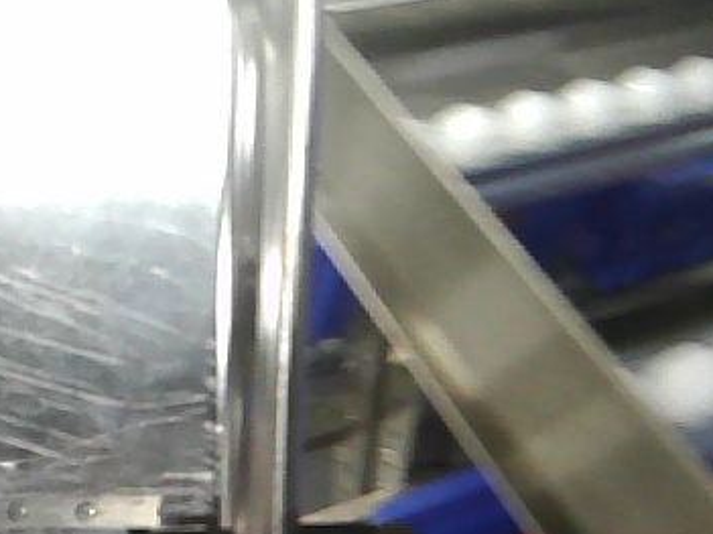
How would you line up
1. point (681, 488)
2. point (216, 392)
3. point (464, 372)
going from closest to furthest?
point (216, 392) → point (681, 488) → point (464, 372)

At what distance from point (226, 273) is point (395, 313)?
20.4 centimetres

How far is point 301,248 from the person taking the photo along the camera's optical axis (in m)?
0.13

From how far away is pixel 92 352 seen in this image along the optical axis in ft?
0.55

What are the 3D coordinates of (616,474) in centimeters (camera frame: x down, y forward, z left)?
(5.8, 28.9, -7.2)

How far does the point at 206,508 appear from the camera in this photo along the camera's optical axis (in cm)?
18.2

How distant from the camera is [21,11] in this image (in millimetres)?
153

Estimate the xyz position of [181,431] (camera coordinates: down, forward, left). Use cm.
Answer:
(2.8, 17.0, 3.0)

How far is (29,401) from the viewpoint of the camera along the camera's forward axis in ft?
0.55

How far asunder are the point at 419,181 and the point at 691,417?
0.12m

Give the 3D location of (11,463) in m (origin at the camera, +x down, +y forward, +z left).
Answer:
(0.034, 0.169, 0.060)

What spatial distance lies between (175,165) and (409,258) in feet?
0.68

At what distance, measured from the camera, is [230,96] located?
15.7 cm

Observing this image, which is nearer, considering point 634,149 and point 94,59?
point 94,59

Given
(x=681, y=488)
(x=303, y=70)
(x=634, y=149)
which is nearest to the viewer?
(x=303, y=70)

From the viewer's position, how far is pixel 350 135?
1.210ft

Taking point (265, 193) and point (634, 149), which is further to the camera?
point (634, 149)

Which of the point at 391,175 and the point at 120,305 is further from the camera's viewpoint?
the point at 391,175

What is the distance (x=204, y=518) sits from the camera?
7.12 inches

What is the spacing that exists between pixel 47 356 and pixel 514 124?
0.32 metres

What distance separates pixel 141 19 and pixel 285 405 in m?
0.07

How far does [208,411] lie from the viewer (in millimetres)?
175

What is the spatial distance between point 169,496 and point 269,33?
0.270 feet
